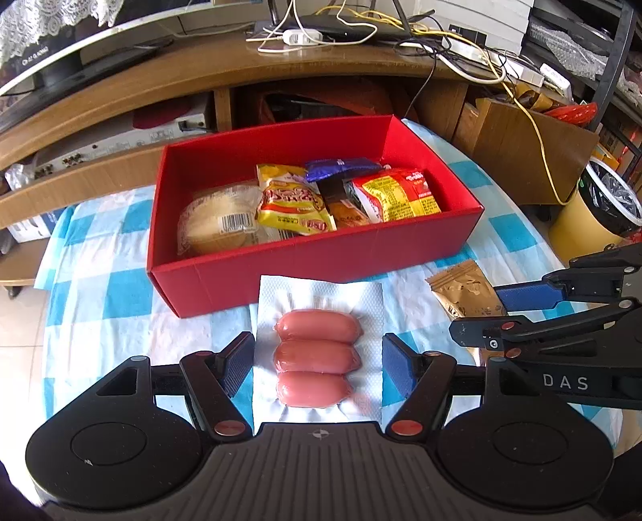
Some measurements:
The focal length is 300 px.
The actual distance between the checked tablecloth at x=120, y=293 and the red box at x=321, y=257 is close to 20 centimeters.
The photo places the yellow packet at x=295, y=206 at a depth of 25 centimeters.
Between the red box at x=321, y=257 and the sausage pack at x=317, y=357, the one lying at greater depth is the red box.
The wrapped bun at x=219, y=221 has a depth from the camera of 24 centimeters.
Along the optical axis, the red-and-yellow packet at x=395, y=196 is offset behind point x=513, y=390 by 20 centimeters.
The camera's distance to point x=270, y=24 comes out to 42 centimeters.
